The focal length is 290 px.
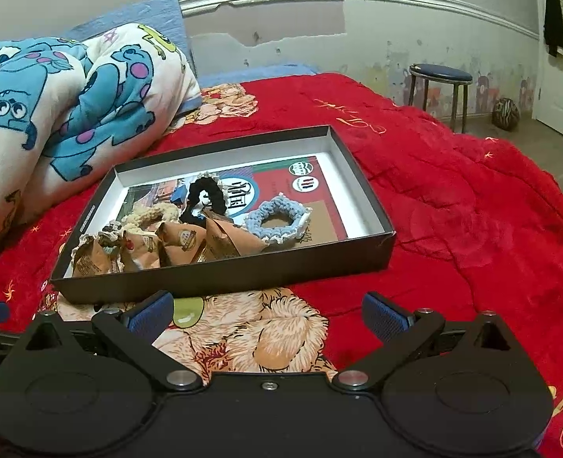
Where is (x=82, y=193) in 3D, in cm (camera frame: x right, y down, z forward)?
(-33.6, -5.9, 41.0)

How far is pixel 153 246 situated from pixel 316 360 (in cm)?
16.9

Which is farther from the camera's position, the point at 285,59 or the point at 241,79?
the point at 285,59

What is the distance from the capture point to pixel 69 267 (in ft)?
0.820

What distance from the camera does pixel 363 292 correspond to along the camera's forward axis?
221 mm

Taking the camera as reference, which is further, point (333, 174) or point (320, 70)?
point (320, 70)

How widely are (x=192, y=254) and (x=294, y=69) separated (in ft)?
2.961

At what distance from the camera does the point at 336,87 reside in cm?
65.2

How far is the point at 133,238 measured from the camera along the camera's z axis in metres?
0.230

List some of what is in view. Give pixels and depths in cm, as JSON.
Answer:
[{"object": "blue-topped stool", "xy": [441, 76], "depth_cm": 94.3}, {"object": "printed sheet", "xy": [270, 186], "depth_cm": 33.9}, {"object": "shallow black box", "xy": [231, 272], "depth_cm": 22.2}, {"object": "striped ball", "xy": [505, 114], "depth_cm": 148.2}]

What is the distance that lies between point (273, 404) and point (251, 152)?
36.2 cm

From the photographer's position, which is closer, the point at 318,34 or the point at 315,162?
the point at 315,162

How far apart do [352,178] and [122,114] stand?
15.07 inches

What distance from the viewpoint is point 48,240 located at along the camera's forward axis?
12.43 inches

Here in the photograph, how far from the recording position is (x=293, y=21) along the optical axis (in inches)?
41.00

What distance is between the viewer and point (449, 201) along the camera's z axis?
287 millimetres

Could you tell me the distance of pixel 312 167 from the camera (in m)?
0.356

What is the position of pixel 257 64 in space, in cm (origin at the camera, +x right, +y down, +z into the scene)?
(-9.7, -71.5, 112.5)
